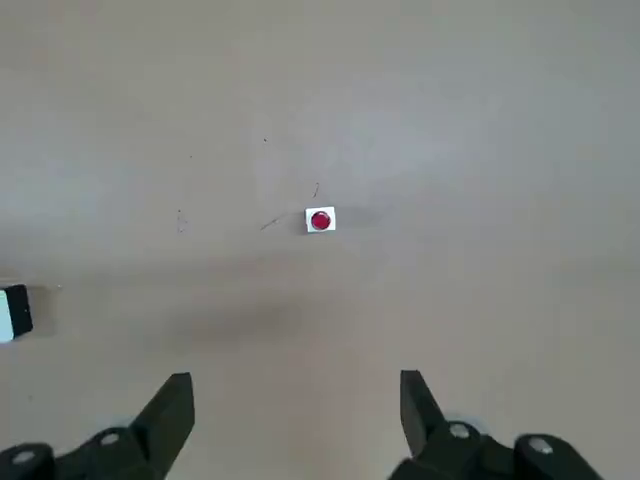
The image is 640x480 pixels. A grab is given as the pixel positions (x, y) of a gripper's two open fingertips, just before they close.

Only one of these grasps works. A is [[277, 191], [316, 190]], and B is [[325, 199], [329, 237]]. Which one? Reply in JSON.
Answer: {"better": "B", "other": "misses"}

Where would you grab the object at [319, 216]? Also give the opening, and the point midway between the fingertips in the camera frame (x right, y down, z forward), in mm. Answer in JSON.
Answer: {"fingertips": [[319, 199], [321, 237]], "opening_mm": 49, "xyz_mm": [-1, -30, 499]}

